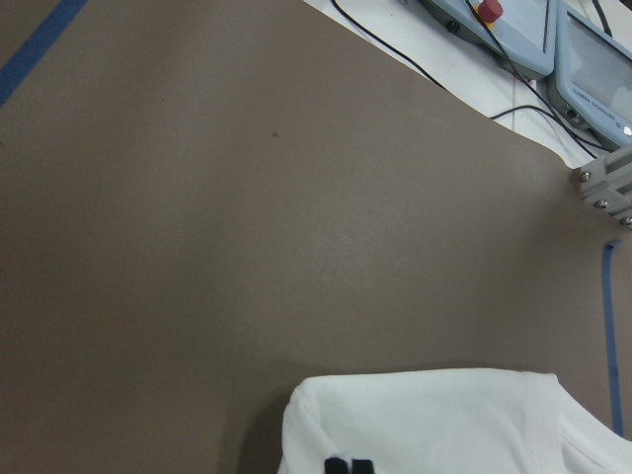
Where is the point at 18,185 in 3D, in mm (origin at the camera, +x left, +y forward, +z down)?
(125, 192, -23)

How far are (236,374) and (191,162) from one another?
107 millimetres

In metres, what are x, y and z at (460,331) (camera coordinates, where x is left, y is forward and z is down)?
(-0.085, 0.271, 0.054)

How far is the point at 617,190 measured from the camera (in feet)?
1.17

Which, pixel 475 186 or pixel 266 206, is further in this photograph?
pixel 475 186

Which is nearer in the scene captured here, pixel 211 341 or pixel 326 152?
pixel 211 341

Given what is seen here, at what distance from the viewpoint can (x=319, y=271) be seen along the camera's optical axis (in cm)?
24.3

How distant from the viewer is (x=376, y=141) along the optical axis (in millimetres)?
298

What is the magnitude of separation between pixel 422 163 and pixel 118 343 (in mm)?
217

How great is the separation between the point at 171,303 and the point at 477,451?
0.580 feet

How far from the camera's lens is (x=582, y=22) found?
2.314ft

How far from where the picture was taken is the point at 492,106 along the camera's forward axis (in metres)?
0.56

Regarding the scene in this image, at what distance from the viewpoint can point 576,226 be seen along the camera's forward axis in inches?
14.25

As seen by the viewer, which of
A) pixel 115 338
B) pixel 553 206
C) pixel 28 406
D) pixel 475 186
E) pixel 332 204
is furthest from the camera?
pixel 553 206

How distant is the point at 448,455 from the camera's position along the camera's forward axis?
236 millimetres

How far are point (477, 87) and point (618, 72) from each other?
1.017 feet

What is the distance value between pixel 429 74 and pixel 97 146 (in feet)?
1.36

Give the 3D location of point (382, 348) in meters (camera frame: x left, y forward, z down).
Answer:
(-0.035, 0.243, 0.057)

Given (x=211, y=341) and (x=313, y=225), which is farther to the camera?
(x=313, y=225)

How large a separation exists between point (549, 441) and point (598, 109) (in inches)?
20.98

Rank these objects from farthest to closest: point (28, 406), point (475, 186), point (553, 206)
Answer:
point (553, 206), point (475, 186), point (28, 406)

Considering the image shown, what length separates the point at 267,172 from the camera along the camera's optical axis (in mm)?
251

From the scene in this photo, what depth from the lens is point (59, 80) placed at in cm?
21.7
